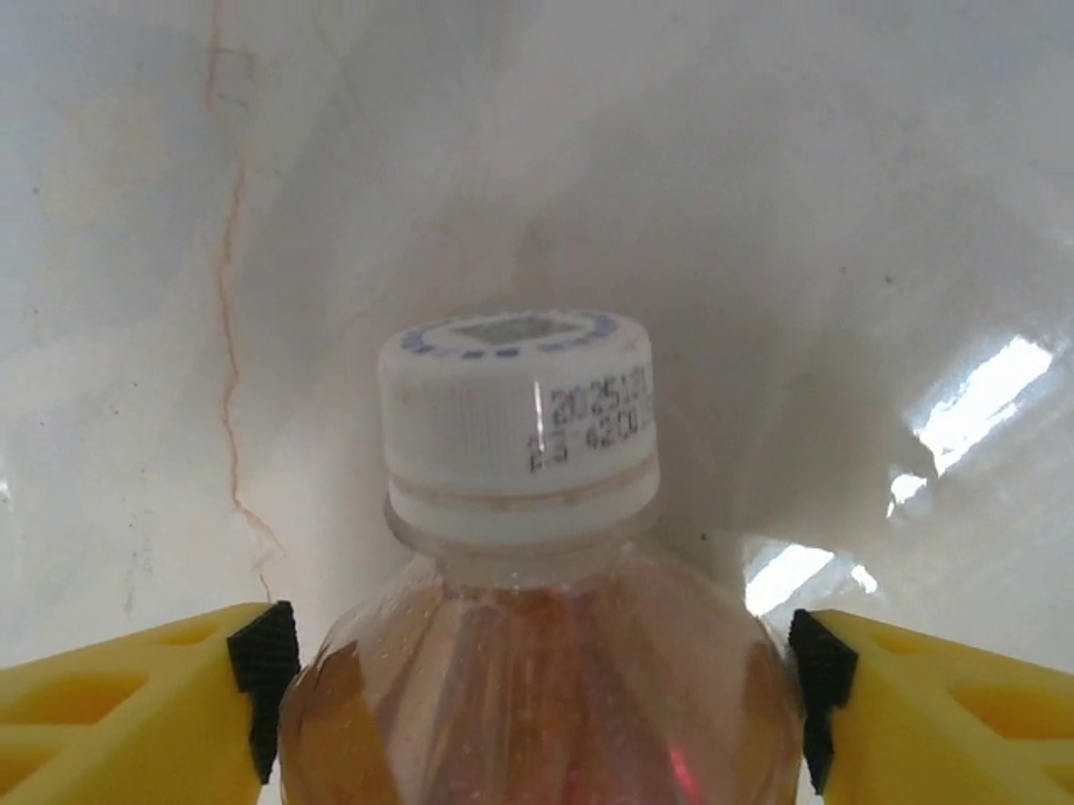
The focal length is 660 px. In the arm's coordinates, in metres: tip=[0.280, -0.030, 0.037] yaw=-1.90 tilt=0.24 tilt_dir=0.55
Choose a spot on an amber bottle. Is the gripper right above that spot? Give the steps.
Amber bottle: pixel (521, 671)
Spot straight below the gripper: (543, 638)
Error right in the image ~ 0.001 m
Error up in the image ~ 0.011 m, after correcting for the viewing angle (in raw pixels, the point is below the landing spot)
Image right, in the arm's axes = (cos(yaw), sin(yaw)) = (cos(-1.90), sin(-1.90)) = (-0.323, -0.946)
Image up, in the arm's axes = (-sin(yaw), cos(yaw)) = (0.946, -0.323)
Move = error right * image right + error up * image up = 0.001 * (-0.323, -0.946) + 0.011 * (0.946, -0.323) = (0.010, -0.004) m
New position = tip + move = (0.280, -0.030) + (0.010, -0.004) = (0.290, -0.034) m
Length of the move = sqrt(0.010**2 + (-0.004)**2) = 0.011 m
Lined up (within 0.02 m)? 0.011 < 0.02, so yes
